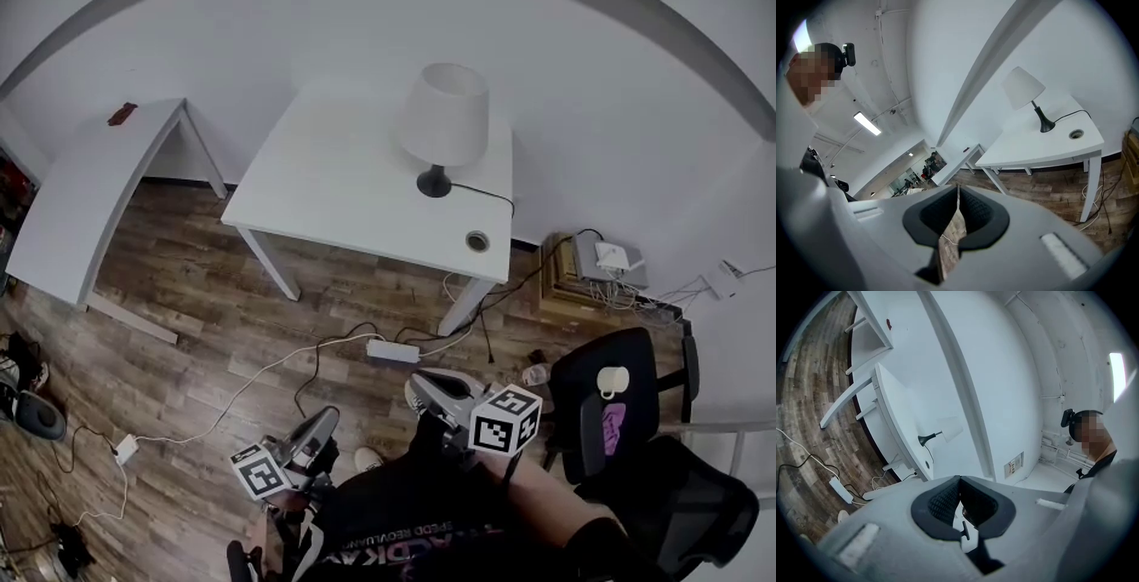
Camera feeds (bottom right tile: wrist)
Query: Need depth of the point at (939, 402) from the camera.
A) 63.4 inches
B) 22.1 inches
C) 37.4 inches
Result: C)
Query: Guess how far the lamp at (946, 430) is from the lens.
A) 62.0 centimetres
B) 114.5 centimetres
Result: A)
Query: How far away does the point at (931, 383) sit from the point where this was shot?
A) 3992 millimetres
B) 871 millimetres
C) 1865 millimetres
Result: B)
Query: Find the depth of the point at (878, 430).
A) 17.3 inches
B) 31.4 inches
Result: B)
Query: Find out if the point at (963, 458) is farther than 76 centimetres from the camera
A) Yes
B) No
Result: A)
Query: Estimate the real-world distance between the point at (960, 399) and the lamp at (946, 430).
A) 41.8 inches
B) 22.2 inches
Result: B)
